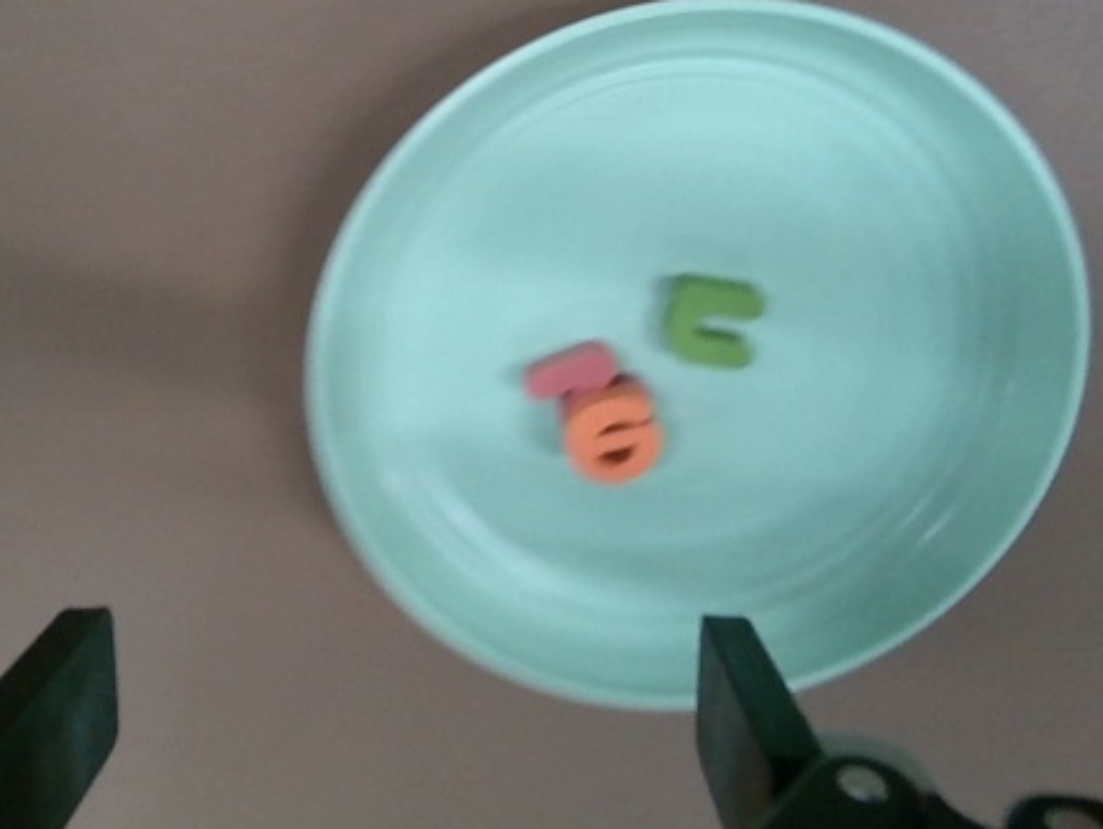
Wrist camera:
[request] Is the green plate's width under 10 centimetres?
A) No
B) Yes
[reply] A) No
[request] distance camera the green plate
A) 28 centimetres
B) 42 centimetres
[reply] A) 28 centimetres
